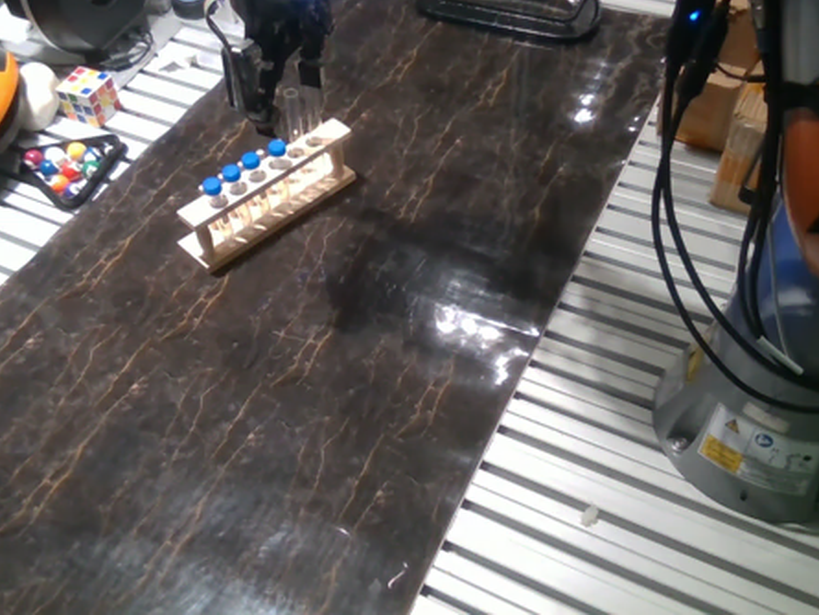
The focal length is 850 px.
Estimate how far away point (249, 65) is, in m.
0.73
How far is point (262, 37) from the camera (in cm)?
73.7
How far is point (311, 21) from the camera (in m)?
0.84
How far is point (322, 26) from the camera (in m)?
0.83
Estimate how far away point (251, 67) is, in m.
0.73
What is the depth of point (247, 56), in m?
0.72
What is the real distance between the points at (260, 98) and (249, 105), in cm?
2.1
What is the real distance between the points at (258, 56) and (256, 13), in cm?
5.1
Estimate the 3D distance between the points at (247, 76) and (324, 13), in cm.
13.0
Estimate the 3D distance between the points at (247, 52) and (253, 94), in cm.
4.0
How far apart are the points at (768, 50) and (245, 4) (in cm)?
42.1
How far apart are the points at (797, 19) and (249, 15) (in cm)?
43.9
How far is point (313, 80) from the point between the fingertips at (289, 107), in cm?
4.3
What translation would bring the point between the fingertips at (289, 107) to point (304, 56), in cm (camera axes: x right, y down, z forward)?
1.4, -5.2, 0.2
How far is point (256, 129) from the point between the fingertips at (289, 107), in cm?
5.5
